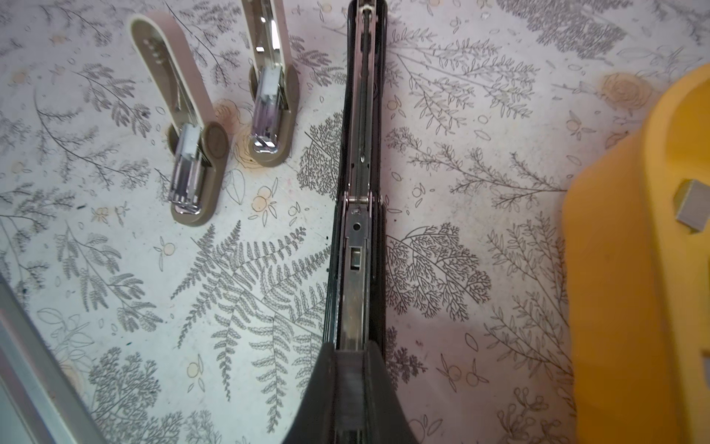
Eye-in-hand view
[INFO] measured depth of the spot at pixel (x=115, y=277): 0.167 metres
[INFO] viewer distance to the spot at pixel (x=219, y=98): 0.198 metres
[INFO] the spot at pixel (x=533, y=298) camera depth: 0.138 metres
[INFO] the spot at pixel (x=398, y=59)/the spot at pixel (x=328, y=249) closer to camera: the spot at pixel (x=328, y=249)
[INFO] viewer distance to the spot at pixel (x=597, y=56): 0.173 metres
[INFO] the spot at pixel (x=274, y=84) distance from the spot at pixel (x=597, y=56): 0.224 metres
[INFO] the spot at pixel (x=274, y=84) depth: 0.168 metres
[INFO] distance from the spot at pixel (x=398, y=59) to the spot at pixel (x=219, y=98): 0.143 metres
